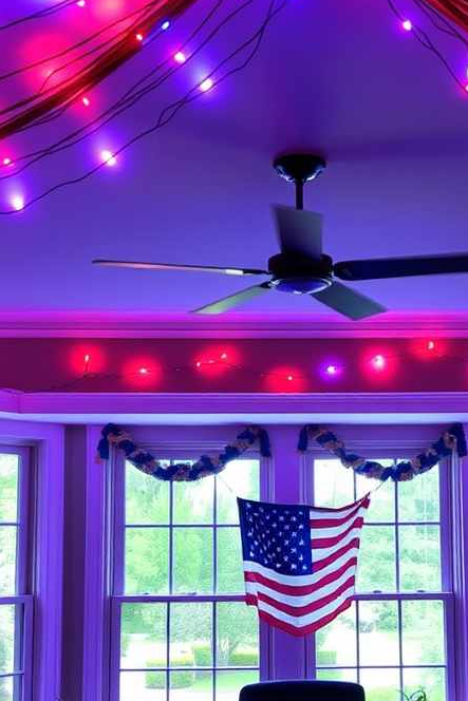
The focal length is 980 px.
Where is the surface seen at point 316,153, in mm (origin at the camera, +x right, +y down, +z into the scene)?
(260, -599, 3177)

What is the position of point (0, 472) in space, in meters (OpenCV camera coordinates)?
(-1.31, 0.69, 5.56)

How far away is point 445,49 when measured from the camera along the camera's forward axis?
8.41 feet

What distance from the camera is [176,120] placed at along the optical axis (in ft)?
9.76

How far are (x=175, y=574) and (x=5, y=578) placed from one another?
0.95 meters

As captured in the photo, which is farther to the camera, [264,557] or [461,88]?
[264,557]

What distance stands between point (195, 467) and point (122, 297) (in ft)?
3.82

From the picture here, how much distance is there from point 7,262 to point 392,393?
2.11 meters

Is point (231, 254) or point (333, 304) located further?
point (231, 254)

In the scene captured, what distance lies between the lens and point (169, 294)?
4.78 m

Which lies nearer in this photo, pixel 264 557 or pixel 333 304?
pixel 333 304

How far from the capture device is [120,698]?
5.44 meters

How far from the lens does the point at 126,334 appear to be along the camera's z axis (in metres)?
5.35

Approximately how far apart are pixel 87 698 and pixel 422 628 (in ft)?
6.45

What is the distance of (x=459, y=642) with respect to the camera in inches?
215

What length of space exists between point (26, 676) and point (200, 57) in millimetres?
3911

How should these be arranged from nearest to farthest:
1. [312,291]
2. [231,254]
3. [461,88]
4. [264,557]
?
[461,88] < [312,291] < [231,254] < [264,557]

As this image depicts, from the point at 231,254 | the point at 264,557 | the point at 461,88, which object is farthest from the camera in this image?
the point at 264,557

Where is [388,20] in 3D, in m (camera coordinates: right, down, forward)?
(0.37, -0.76, 2.44)

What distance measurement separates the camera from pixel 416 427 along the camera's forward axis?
18.7 ft

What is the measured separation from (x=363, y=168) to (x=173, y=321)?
216cm

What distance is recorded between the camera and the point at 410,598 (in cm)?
556

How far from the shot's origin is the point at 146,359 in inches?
210
